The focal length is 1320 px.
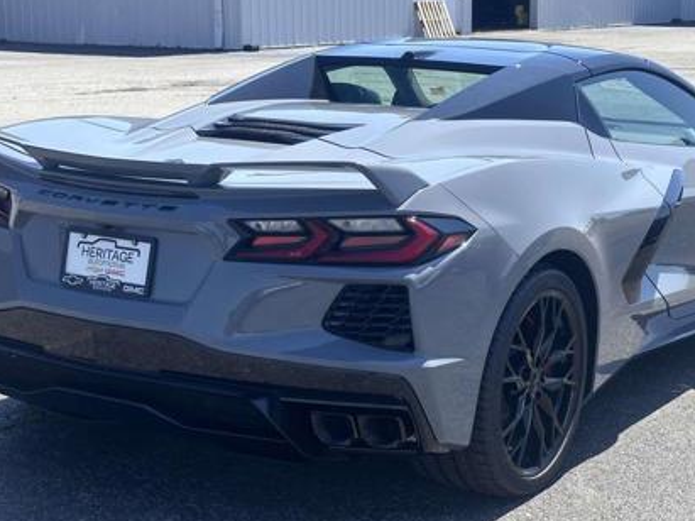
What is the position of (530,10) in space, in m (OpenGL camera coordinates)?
(5.66, 7.73, -40.79)

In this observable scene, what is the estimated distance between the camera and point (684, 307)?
5070 millimetres

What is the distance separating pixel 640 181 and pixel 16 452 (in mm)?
2392

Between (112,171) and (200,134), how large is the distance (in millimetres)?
712

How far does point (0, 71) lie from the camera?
78.2ft

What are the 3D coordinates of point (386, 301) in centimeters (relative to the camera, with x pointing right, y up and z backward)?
(11, -11, -360)

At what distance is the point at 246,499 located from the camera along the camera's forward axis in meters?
4.16

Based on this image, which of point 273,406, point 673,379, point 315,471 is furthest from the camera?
point 673,379

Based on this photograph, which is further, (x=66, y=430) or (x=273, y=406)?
(x=66, y=430)

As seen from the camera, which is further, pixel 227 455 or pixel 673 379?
pixel 673 379

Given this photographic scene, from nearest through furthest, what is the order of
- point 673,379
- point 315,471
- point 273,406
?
point 273,406 → point 315,471 → point 673,379

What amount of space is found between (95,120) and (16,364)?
45.5 inches

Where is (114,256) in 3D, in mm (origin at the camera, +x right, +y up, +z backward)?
(-673, 12, -3816)

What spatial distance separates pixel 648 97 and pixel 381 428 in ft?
7.75

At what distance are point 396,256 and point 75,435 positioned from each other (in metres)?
1.67

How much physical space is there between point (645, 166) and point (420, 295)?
63.4 inches

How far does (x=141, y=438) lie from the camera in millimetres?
4670

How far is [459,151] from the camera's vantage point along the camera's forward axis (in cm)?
417

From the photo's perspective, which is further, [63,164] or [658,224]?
[658,224]

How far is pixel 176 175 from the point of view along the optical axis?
372 centimetres

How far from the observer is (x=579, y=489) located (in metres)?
4.28

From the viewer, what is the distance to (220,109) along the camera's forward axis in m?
4.95

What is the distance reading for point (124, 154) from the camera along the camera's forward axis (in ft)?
13.3
